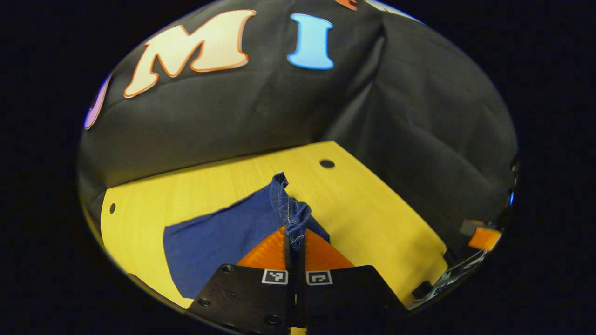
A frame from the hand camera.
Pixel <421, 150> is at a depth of 36.1 centimeters.
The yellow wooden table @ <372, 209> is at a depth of 32.0 centimeters.
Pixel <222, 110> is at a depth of 27.8 centimeters.
